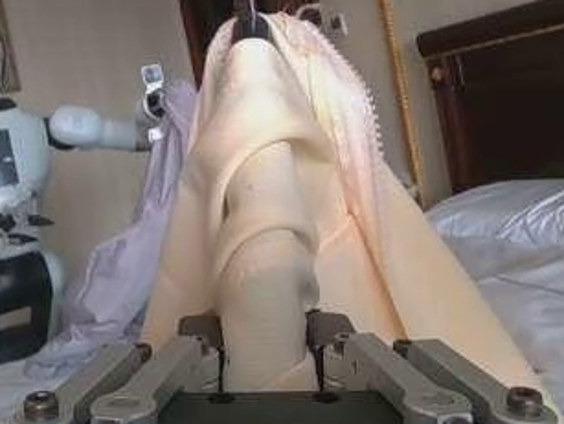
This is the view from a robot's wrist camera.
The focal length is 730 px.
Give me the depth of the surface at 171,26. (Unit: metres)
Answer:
It's 3.900m away.
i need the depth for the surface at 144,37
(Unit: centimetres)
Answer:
Depth: 381.5cm.
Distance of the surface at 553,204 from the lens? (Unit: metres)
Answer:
I'd estimate 1.867m.
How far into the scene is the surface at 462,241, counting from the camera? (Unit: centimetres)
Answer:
Somewhere near 176.8cm.
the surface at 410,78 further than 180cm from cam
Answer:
Yes.
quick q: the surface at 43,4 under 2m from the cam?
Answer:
No.
